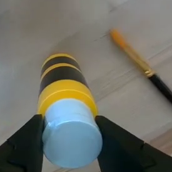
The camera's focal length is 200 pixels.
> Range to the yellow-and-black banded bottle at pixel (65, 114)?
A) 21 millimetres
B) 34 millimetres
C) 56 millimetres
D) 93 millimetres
D
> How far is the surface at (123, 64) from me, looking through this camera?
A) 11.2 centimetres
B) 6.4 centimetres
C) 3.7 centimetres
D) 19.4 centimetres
D
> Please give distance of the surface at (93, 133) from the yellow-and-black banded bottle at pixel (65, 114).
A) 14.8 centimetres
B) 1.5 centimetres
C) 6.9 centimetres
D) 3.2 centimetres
B
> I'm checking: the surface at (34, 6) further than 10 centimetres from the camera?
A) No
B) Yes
B
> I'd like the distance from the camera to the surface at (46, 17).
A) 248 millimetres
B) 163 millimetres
B
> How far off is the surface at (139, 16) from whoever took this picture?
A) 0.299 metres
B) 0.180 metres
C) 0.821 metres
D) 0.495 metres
B
